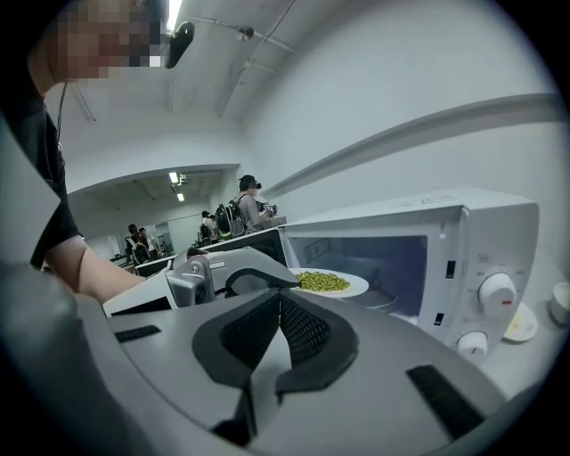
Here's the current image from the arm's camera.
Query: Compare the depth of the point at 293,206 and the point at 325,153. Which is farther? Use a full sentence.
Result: Of the pair the point at 293,206 and the point at 325,153, the one farther out is the point at 293,206.
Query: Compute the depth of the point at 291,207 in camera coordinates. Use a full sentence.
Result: The distance from the camera to the point at 291,207 is 6.8 feet.
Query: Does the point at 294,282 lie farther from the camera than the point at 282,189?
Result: nope
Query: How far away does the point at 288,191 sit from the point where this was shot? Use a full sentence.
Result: The distance from the camera to the point at 288,191 is 6.7 feet.
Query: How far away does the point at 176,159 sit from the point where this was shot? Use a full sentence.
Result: Relative to the camera, the point at 176,159 sits at a depth of 5.6 feet.
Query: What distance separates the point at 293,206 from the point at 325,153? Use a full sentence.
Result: The estimated distance from the point at 325,153 to the point at 293,206 is 3.1 feet.
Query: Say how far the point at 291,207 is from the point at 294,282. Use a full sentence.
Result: The distance separating the point at 291,207 and the point at 294,282 is roughly 6.4 feet.
